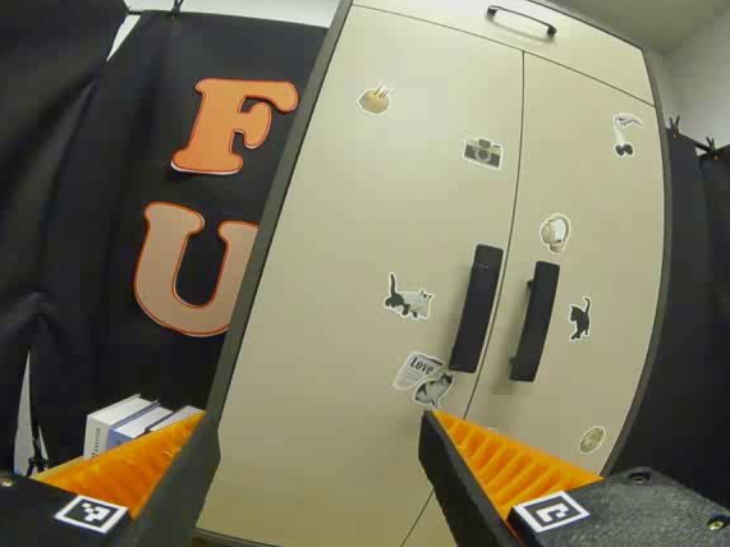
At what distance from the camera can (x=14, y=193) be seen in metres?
0.635

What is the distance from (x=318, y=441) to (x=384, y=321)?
0.165m

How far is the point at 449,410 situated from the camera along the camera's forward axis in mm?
428

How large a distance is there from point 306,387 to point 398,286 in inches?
6.02

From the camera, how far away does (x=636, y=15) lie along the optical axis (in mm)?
1531

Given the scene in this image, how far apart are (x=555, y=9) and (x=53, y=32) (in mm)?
1033

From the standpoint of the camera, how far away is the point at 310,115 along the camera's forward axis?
1.393 ft

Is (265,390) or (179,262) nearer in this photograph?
(265,390)

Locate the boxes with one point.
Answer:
(133, 423)

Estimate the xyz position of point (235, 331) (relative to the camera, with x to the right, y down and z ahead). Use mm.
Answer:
(-130, 70, 400)

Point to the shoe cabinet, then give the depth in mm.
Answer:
[448, 286], 434 mm

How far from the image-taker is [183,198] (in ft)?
2.848

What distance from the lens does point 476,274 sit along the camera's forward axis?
40.4 cm

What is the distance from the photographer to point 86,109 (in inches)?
31.46

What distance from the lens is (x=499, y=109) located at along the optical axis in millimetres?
462

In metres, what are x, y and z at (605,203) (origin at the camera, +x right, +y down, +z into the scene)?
(0.321, -0.091, 0.468)

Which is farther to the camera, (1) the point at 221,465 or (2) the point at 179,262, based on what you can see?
(2) the point at 179,262

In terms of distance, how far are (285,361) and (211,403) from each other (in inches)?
3.80
